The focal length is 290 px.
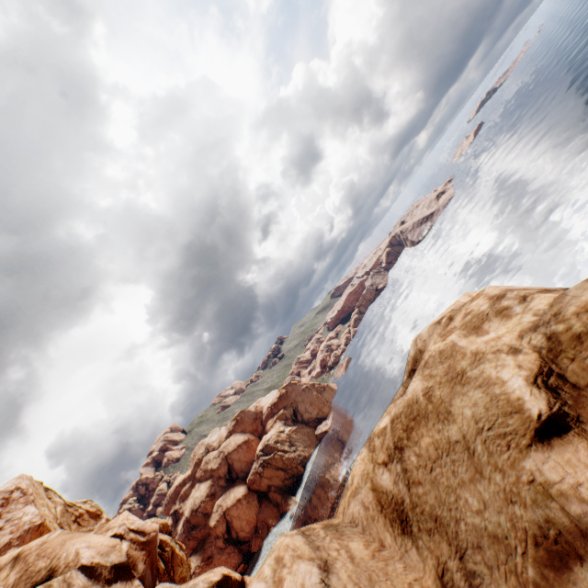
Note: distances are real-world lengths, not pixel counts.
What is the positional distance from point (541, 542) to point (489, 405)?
93cm

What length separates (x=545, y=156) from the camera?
248 ft

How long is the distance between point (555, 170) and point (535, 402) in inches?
3587

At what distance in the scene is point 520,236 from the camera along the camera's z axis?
62812mm

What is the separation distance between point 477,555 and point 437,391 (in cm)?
140

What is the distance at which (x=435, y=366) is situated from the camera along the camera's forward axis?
12.0 ft

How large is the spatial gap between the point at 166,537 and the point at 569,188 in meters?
89.9

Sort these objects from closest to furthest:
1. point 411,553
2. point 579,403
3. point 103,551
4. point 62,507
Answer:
1. point 579,403
2. point 411,553
3. point 103,551
4. point 62,507

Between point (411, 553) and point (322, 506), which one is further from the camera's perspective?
point (322, 506)

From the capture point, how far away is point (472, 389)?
2.79m

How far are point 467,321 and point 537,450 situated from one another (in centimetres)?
179

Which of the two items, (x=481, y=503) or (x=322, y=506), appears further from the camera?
(x=322, y=506)

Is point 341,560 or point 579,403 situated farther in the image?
point 341,560

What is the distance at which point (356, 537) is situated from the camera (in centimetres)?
332

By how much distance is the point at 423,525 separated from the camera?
9.52 ft

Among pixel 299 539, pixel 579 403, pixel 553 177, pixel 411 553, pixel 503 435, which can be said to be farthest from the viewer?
pixel 553 177

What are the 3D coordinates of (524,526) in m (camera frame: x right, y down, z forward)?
(1.43, 1.45, 1.83)

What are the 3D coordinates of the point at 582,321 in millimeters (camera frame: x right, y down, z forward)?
(2037, 191, 2072)

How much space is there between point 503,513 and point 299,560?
2.10 m

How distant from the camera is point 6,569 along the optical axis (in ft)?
19.6

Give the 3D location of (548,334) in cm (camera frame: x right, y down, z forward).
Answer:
(197, 32, 228)

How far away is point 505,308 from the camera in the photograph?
9.61 feet

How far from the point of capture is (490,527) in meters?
2.15
